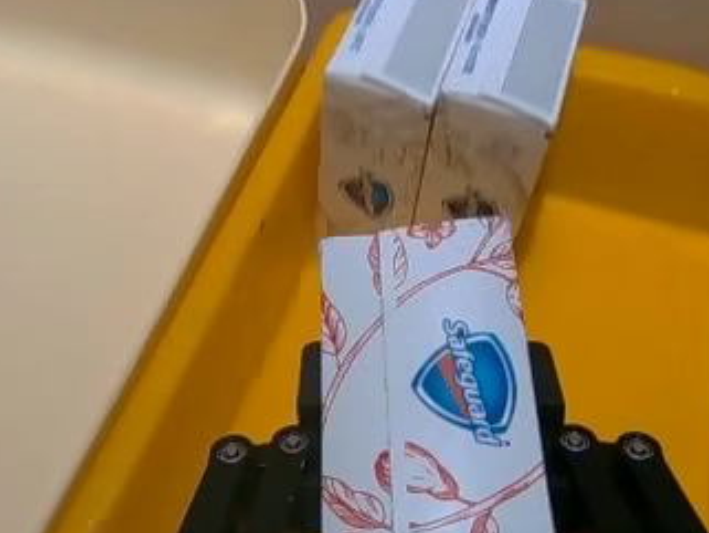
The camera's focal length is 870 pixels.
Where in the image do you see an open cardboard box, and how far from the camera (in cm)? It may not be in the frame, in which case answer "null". null
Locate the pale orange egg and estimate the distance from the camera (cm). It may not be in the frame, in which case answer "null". null
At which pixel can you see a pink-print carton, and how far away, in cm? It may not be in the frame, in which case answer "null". 436,379, 14.4 centimetres
